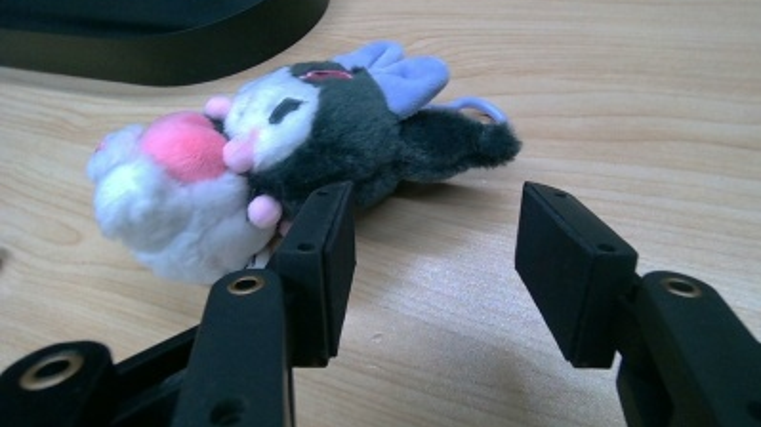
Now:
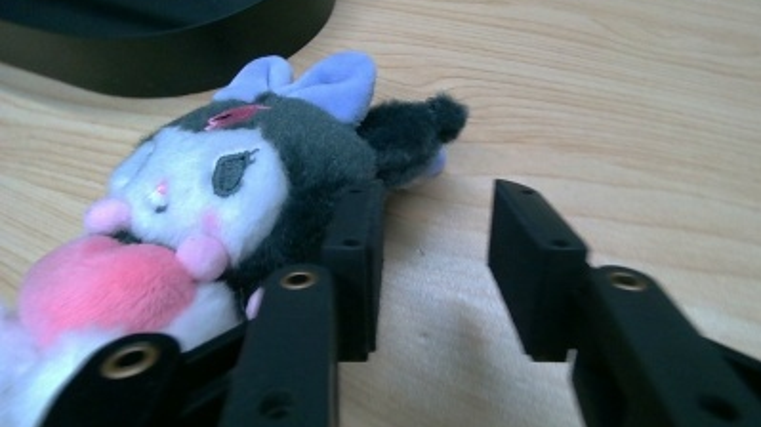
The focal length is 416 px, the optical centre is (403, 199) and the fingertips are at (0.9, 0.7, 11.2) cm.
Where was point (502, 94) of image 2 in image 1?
[468, 43]
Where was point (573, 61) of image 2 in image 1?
[527, 13]
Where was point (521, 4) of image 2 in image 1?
out of view
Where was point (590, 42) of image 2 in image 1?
out of view
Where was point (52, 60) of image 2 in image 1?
[116, 65]
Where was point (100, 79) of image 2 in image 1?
[154, 74]
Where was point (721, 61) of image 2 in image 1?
out of view
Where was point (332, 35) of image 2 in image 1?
[329, 22]
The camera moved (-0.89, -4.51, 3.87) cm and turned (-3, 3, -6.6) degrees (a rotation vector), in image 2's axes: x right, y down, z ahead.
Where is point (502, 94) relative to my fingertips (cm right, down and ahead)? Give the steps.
Match in image 1: (468, 43)
Lens distortion: small
With the camera's turn undone = (468, 43) rotated by (3, -3, 6.6) degrees = (466, 26)
Parallax in y = 26 − 94 = -68 px
Pixels from centre = 26 − 199 = -173 px
Depth = (focal length × move down − pixels from centre × move ahead) / parallax = (416 × (-4.51) − (-173) × 3.87) / (-68) = (-1876.16 − (-669.51)) / (-68) = -1206.65 / (-68) = 17.7 cm
Right of the camera = (x − centre x) × depth / focal length = (502 − 403) × 17.7 / 416 = 4.2 cm
Down from the camera = (y − centre y) × depth / focal length = (94 − 199) × 17.7 / 416 = -4.5 cm
Offset = (right, down, depth) − fingertips = (4.2, -4.5, 17.7) − (0.9, 0.7, 11.2) = (3.3, -5.2, 6.5) cm
Between the fingers? no
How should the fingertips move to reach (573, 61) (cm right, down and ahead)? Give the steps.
Match in image 1: (527, 13)
Lens distortion: small
With the camera's turn undone = (527, 13) rotated by (3, -3, 6.6) degrees = (528, 4)
Parallax in y = 4 − 61 = -57 px
Pixels from centre = 4 − 199 = -195 px
Depth = (focal length × move down − pixels from centre × move ahead) / parallax = (416 × (-4.51) − (-195) × 3.87) / (-57) = (-1876.16 − (-754.65)) / (-57) = -1121.51 / (-57) = 19.7 cm
Right of the camera = (x − centre x) × depth / focal length = (573 − 403) × 19.7 / 416 = 8.1 cm
Down from the camera = (y − centre y) × depth / focal length = (61 − 199) × 19.7 / 416 = -6.5 cm
Offset = (right, down, depth) − fingertips = (8.1, -6.5, 19.7) − (0.9, 0.7, 11.2) = (7.2, -7.2, 8.5) cm
Between the fingers? no
